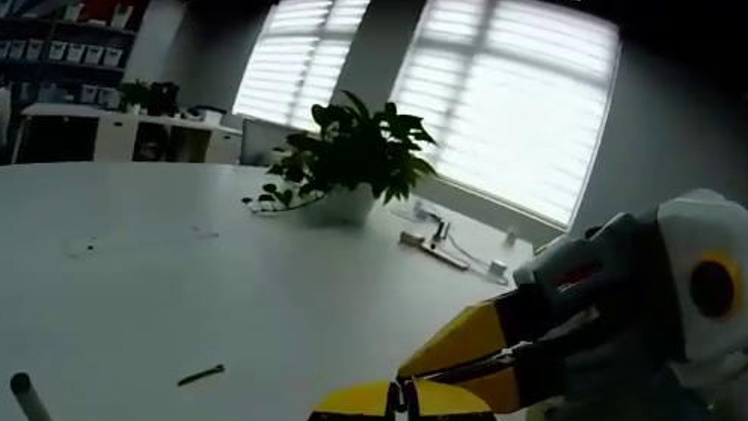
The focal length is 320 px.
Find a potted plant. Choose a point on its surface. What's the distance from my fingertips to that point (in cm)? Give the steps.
Where the fingertips would meet: pixel (405, 391), depth ≈ 11.6 cm
Potted plant: pixel (361, 159), depth ≈ 81.6 cm
Ahead = object depth − fingertip depth = 81.6 − 11.6 = 70.0 cm
Right of the fingertips ≈ -9.5 cm
Down from the fingertips ≈ -27.6 cm
Distance = √(ahead² + right² + down²) = √(70.0² + (-9.5)² + (-27.6)²) = 75.8 cm
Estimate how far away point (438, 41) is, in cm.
236.9
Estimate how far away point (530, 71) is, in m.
2.10
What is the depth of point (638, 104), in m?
1.72
